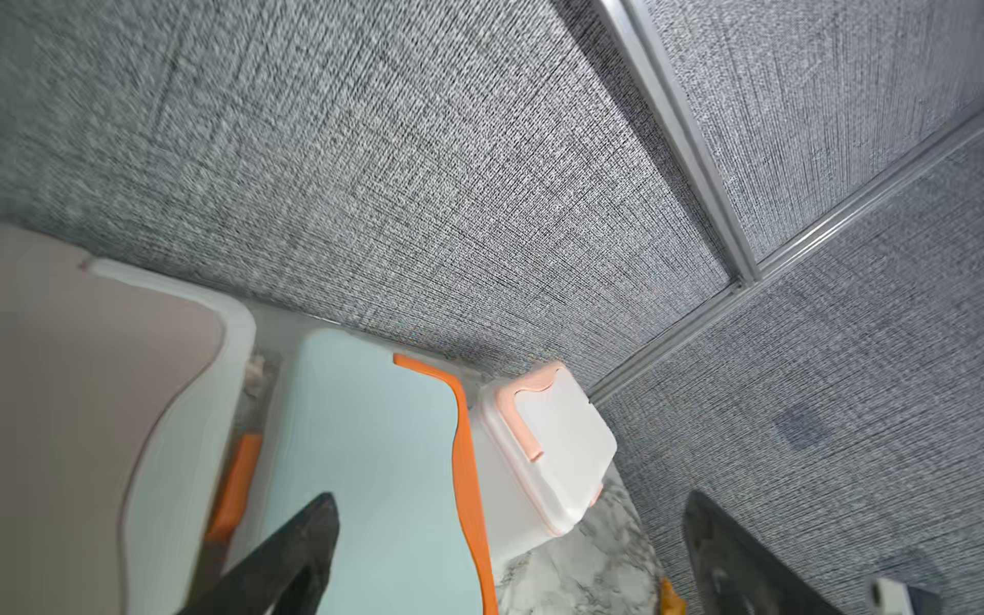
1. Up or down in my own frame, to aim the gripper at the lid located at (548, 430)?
Move down.
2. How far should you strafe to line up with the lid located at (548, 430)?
It's 5.1 cm to the right.
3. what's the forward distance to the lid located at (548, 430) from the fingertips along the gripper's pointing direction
Around 22.4 cm forward.
